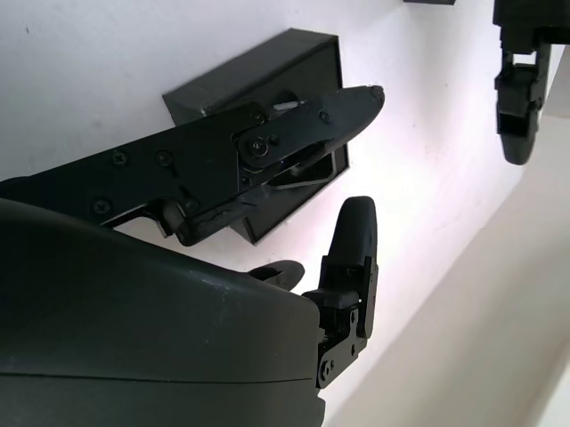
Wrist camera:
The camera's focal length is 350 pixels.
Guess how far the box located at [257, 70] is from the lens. It's about 0.161 m away.
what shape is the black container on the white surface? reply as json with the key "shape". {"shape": "rectangular"}
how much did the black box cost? can't tell from the photo
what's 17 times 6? it's 102
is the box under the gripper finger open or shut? the box is open.
